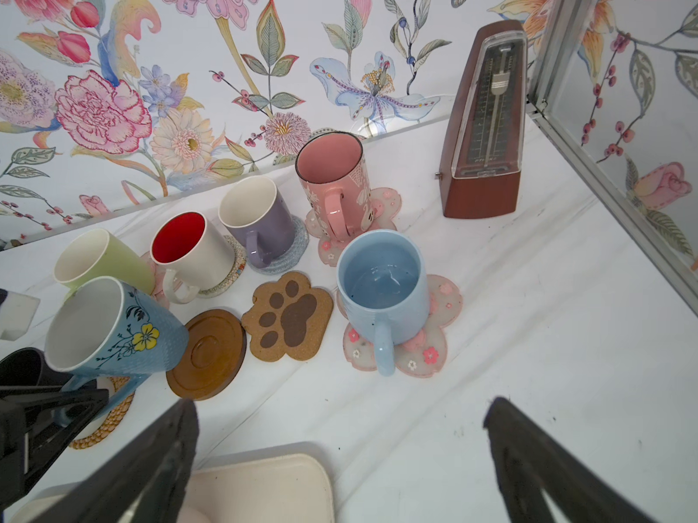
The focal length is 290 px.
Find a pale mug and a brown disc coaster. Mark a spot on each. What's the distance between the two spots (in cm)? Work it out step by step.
Pale mug: pixel (203, 269), depth ≈ 40.6 cm
Brown disc coaster: pixel (208, 365), depth ≈ 37.7 cm
Gap in the image plane ≈ 11.6 cm
Depth gap = 40.6 − 37.7 = 2.9 cm
Distance = √(gap in the image plane² + depth gap²) = √(11.6² + 2.9²) = 12.0 cm
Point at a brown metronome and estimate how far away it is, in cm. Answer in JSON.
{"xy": [479, 175], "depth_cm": 36.1}
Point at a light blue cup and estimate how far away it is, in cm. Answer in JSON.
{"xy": [389, 255], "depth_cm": 35.3}
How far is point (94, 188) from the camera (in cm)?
61.0
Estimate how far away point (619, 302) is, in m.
0.31
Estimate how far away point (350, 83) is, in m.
0.52
